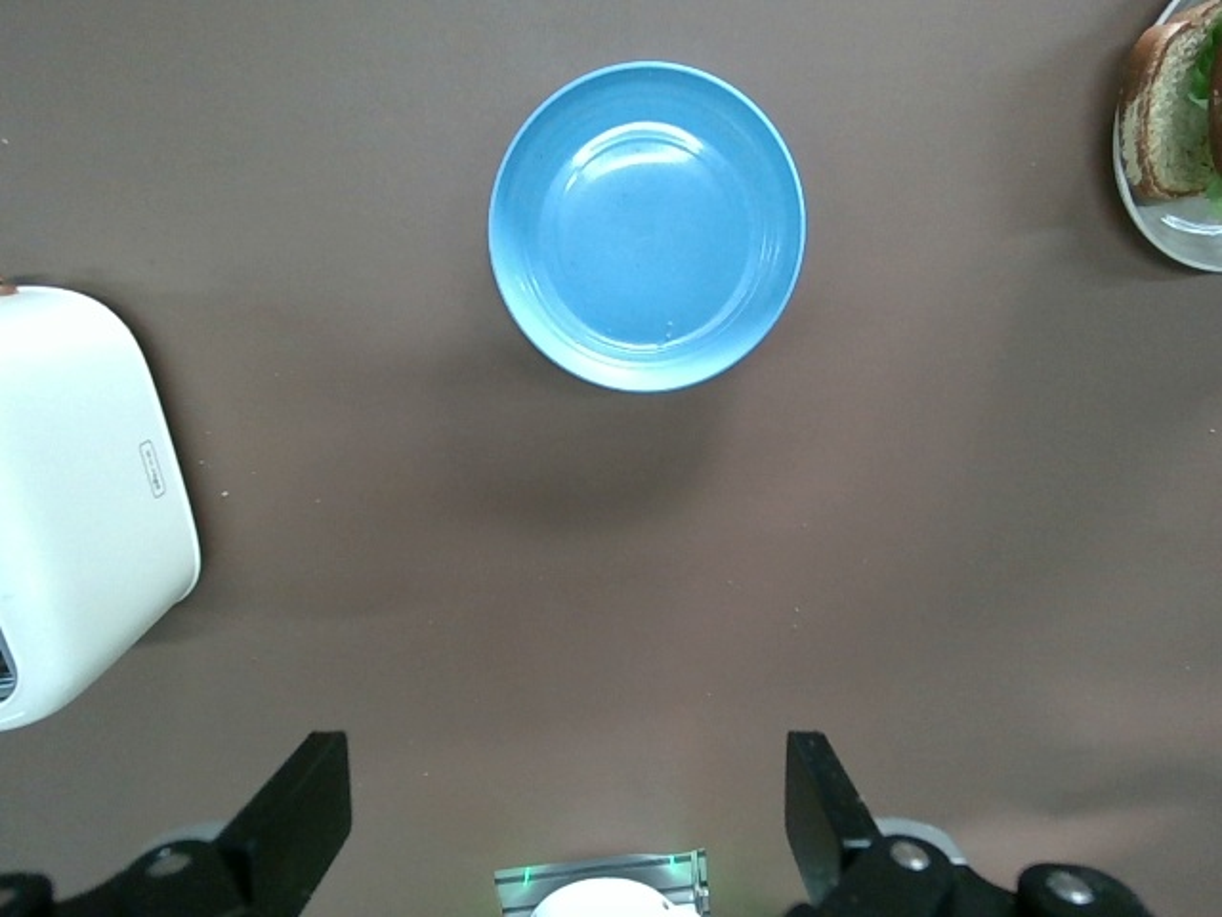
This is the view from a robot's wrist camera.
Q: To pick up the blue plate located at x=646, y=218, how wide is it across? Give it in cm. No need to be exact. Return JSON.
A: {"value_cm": 20}
